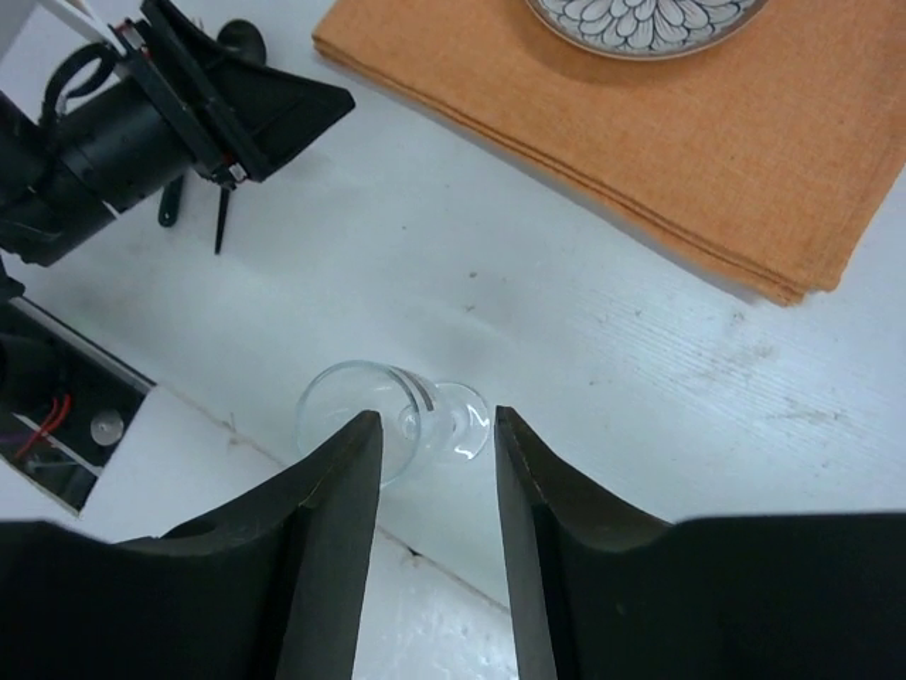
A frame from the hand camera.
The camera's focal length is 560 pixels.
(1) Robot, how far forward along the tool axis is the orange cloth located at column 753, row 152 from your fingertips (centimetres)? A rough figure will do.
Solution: 29
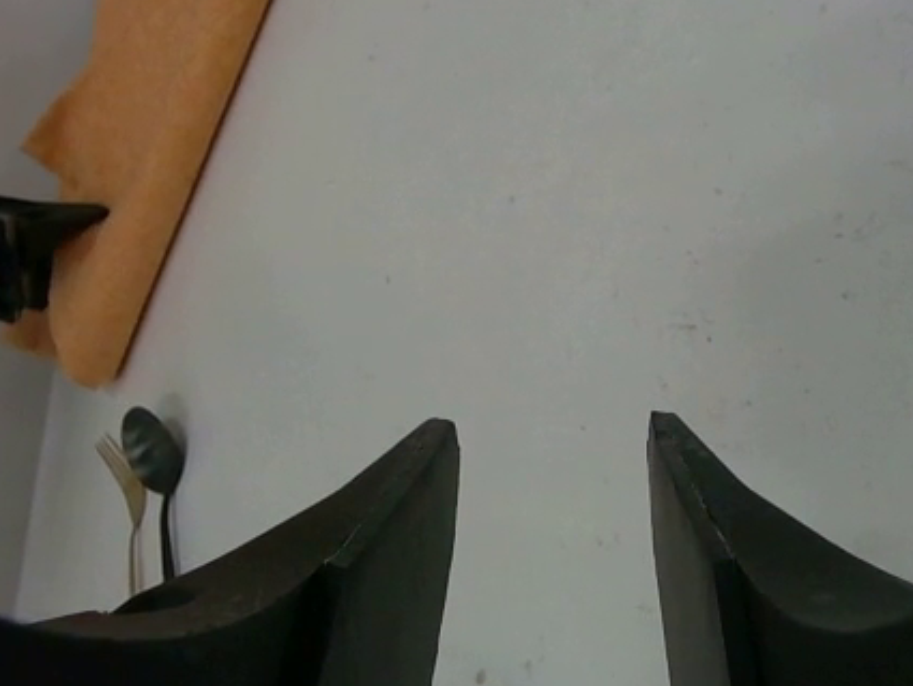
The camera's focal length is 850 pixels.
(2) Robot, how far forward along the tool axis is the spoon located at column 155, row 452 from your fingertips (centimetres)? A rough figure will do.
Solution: 17
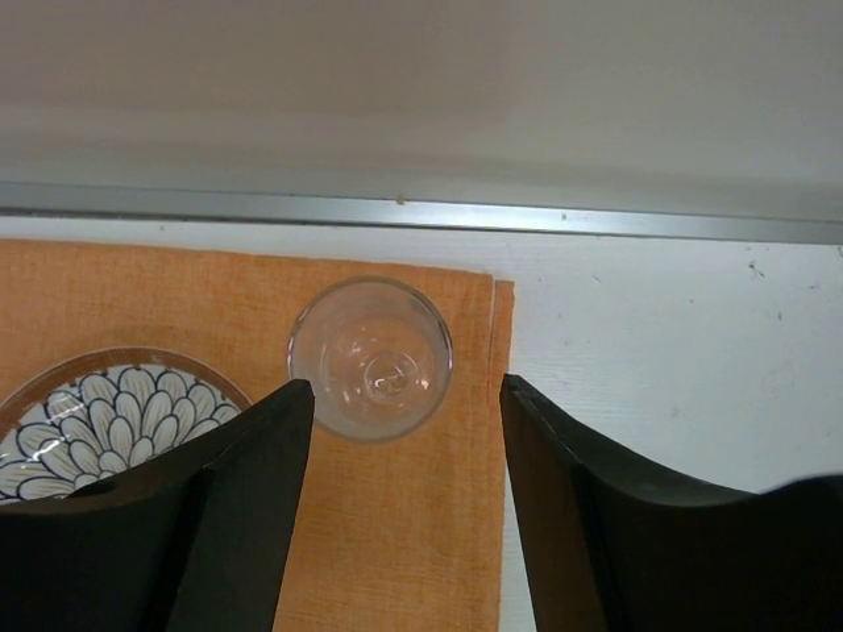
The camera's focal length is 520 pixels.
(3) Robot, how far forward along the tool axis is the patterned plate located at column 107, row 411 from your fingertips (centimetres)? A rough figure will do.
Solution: 10
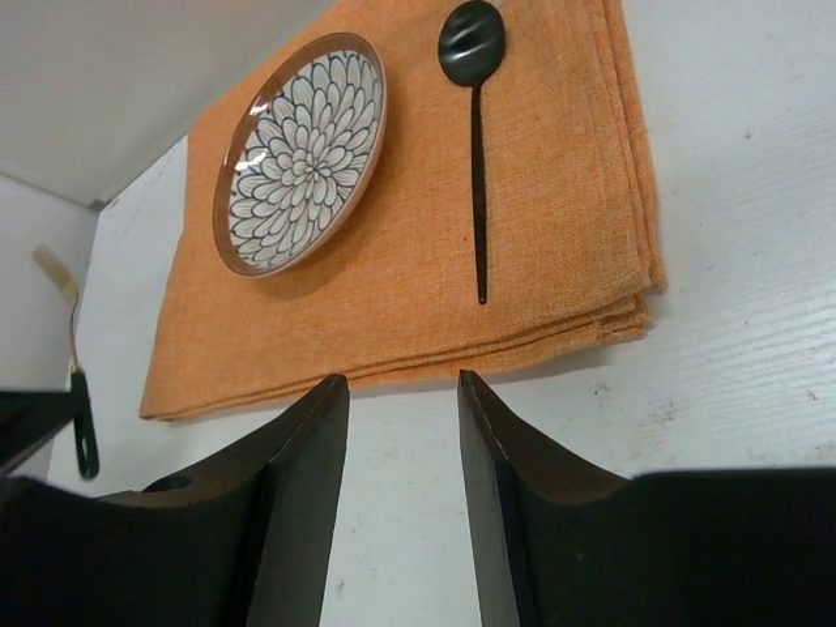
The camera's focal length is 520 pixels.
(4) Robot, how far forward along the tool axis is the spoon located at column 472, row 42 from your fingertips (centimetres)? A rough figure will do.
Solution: 26
